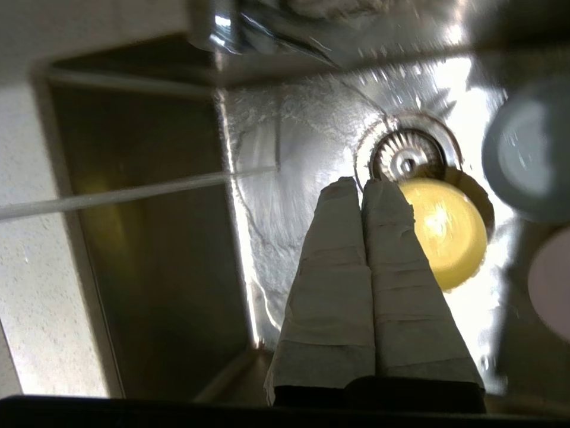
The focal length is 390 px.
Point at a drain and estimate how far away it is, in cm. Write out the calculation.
Location: (407, 158)
Edges: (372, 156), (441, 152)
Size in pixels = √((441 − 372)² + (156 − 152)²) = 69 px
Actual size ≈ 7.1 cm
Distance from the camera = focal length × actual size / size in pixels = 390 × 7.1 / 69 = 40.1 cm
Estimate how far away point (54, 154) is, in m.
0.31
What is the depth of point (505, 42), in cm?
32.7
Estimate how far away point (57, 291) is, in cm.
33.5
